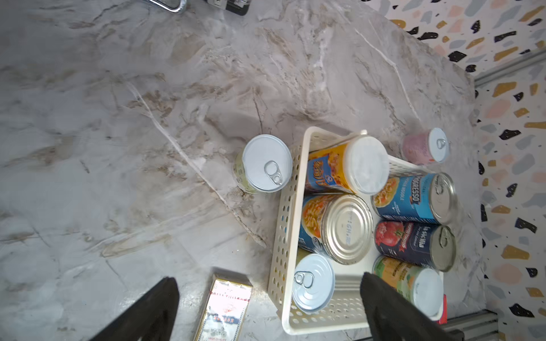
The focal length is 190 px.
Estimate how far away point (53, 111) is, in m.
0.225
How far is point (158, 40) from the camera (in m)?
0.276
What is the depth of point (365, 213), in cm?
25.6
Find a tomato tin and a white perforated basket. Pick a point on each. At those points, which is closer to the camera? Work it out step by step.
Tomato tin: pixel (419, 243), depth ≈ 32.8 cm
White perforated basket: pixel (344, 315), depth ≈ 28.7 cm
Depths: 28.7 < 32.8
Closer: white perforated basket
